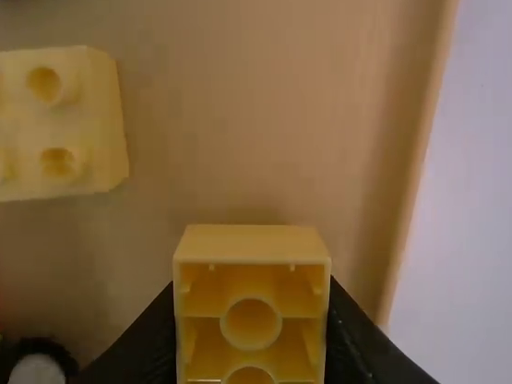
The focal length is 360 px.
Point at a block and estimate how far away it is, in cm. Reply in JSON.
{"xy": [253, 282], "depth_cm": 7.4}
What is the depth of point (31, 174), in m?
0.079
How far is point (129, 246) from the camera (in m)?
0.102
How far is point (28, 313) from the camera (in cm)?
10.5
